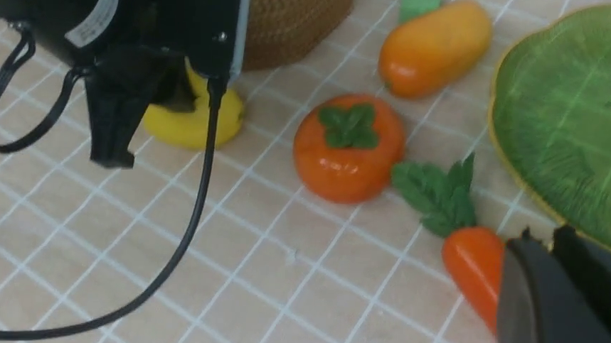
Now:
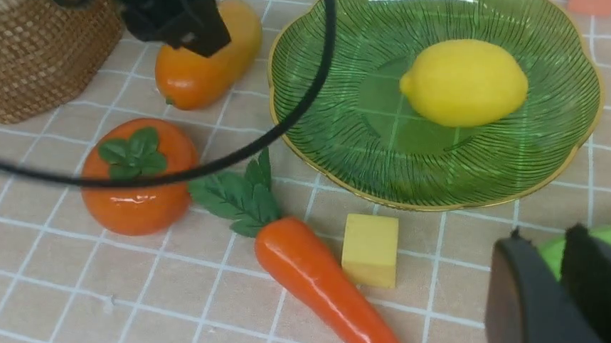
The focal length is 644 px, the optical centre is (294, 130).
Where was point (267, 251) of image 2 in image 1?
[456, 254]
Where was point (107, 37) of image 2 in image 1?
[339, 11]
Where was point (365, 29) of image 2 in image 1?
[601, 60]
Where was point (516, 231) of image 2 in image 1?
out of view
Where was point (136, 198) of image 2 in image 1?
[344, 166]
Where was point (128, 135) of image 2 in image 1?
[348, 106]
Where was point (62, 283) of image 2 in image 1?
[254, 225]
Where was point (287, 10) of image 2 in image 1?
[518, 23]
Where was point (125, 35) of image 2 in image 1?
[353, 13]
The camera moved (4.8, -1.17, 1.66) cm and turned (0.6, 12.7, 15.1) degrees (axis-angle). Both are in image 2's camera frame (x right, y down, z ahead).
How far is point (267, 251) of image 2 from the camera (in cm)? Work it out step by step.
Same point in image 1: (456, 254)
Lens distortion: small
Without the rotation = (456, 254) rotated by (-0.6, -12.7, -15.1) degrees = (338, 230)
Disparity in x = 338 - 267 = 71 px
Pixels from centre = 338 - 294 = 44 px
Depth = (focal length * move right - pixels from centre * move ahead) / disparity = (644 * 4.8 - 44 * 1.66) / 71 = (3091.2 - 73.04) / 71 = 3018.16 / 71 = 42.5 cm
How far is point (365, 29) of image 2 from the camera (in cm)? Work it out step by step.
Same point in image 1: (601, 60)
Lens distortion: small
Without the rotation = (601, 60) rotated by (-0.6, -12.7, -15.1) degrees = (416, 17)
Disparity in x = 416 - 365 = 51 px
Pixels from centre = 416 - 294 = 122 px
Depth = (focal length * move right - pixels from centre * move ahead) / disparity = (644 * 4.8 - 122 * 1.66) / 51 = (3091.2 - 202.52) / 51 = 2888.68 / 51 = 56.6 cm
